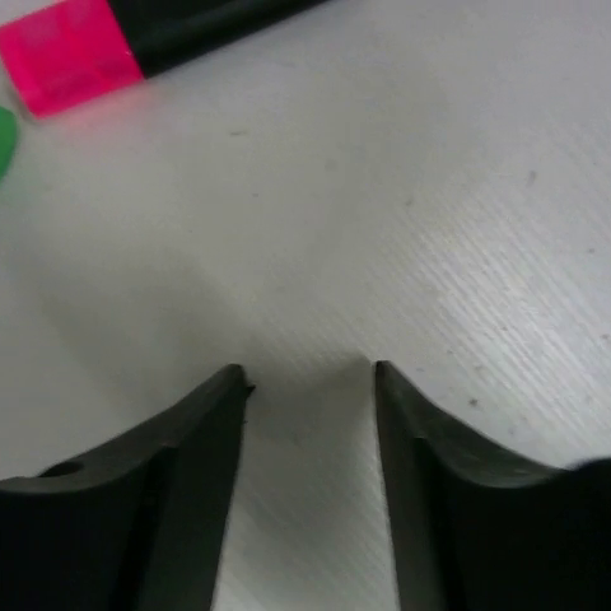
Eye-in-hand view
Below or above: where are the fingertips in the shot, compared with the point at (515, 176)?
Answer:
Below.
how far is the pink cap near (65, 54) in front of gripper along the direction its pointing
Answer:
~53 millimetres.
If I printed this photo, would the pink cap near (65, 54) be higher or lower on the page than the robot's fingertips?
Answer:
Higher.
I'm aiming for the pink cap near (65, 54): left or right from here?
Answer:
Left.
